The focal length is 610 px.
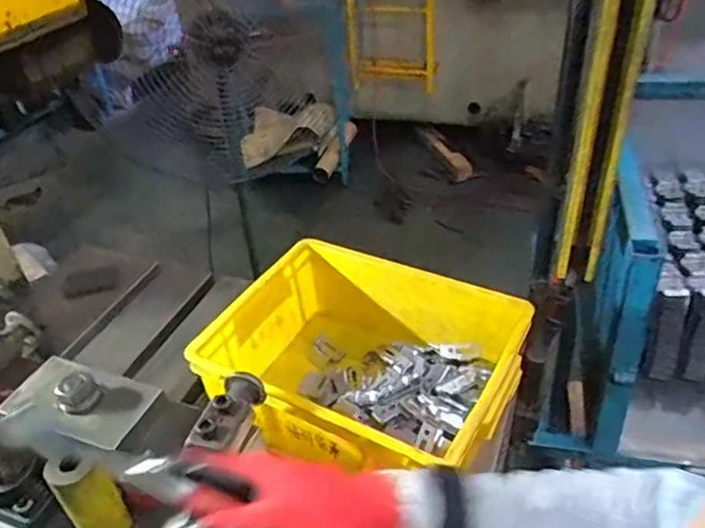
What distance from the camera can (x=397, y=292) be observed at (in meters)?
0.840

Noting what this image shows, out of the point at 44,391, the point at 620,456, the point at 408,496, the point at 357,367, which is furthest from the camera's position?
the point at 620,456

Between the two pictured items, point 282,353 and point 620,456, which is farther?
point 620,456

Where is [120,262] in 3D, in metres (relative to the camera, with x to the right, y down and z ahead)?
(-0.423, -0.002, 1.114)

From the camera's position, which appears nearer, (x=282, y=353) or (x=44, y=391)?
(x=44, y=391)

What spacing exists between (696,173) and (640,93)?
0.258 metres

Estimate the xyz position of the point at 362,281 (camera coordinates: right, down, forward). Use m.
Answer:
(0.014, 0.024, 0.860)

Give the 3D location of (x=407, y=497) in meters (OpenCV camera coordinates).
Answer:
(0.034, 0.146, 0.380)

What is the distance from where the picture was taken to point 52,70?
0.375 m

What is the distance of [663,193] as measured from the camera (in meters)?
1.408

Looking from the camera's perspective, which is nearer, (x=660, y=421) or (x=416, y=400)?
(x=416, y=400)

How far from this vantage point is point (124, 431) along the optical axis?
23.53 inches

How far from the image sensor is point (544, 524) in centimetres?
38.3

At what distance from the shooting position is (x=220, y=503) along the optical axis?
0.392 m

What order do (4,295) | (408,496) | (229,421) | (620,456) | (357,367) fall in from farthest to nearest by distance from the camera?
(620,456), (4,295), (357,367), (229,421), (408,496)

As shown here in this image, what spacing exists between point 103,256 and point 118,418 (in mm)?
571

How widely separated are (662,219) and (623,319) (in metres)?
0.526

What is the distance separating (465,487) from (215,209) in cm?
215.6

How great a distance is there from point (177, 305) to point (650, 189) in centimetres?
107.4

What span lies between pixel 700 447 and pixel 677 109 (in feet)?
2.280

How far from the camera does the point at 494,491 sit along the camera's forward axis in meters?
0.393

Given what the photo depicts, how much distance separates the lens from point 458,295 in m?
0.788

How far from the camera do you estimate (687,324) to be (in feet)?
3.573
